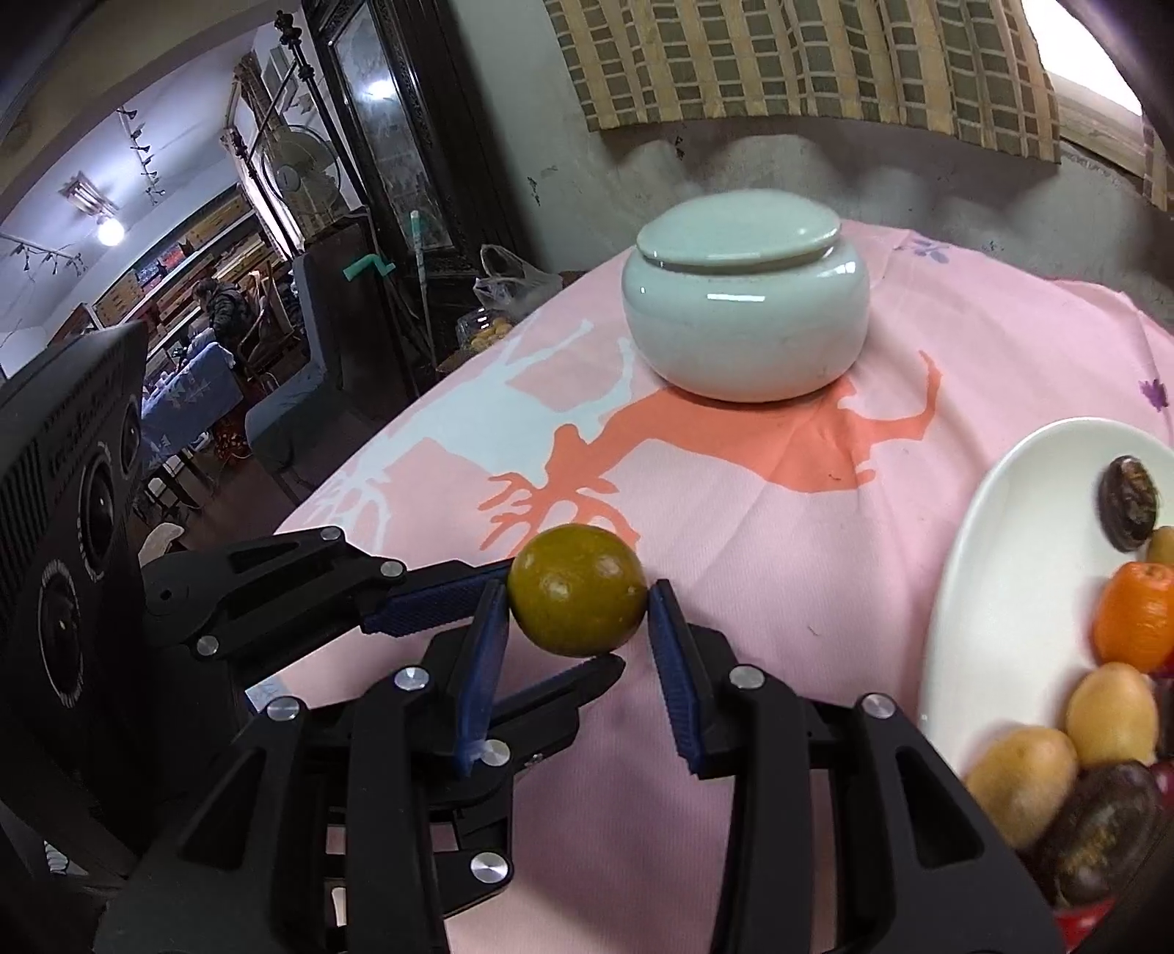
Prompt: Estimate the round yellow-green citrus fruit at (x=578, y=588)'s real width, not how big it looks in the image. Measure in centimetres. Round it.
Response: 4 cm.

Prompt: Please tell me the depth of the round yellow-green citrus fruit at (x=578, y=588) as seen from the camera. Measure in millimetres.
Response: 112 mm.

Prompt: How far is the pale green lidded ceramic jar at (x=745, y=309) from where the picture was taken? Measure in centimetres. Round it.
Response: 18 cm.

